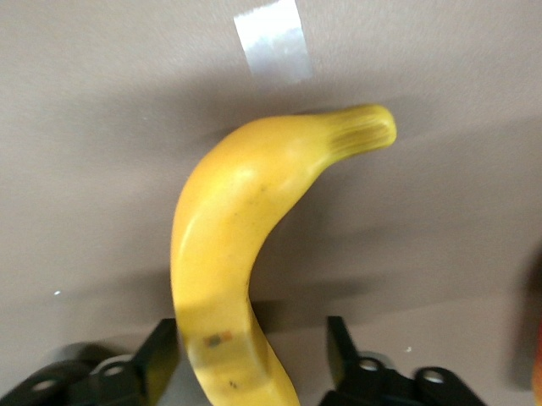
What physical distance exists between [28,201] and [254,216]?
11.2 cm

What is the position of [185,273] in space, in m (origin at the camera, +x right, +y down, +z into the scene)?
(-0.034, 0.025, 0.124)

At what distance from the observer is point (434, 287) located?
170 millimetres

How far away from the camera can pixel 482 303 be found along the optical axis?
173 mm

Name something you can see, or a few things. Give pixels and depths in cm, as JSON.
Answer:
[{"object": "banana", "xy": [229, 254], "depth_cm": 12.3}]

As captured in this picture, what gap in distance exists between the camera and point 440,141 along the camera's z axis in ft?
0.465

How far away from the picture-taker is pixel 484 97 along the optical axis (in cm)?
13.5

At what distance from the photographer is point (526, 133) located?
14.0cm

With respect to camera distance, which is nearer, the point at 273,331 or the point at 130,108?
the point at 130,108

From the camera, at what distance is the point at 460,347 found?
0.184m

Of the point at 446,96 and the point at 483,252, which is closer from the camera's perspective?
the point at 446,96

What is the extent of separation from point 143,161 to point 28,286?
97 mm

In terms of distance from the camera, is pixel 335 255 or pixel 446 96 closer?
pixel 446 96

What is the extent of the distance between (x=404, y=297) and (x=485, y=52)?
0.388 feet

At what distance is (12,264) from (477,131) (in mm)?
230

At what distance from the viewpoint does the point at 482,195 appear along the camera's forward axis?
0.495 feet

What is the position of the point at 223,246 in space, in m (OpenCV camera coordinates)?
(-0.018, 0.015, 0.122)

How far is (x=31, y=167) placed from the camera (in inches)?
5.73
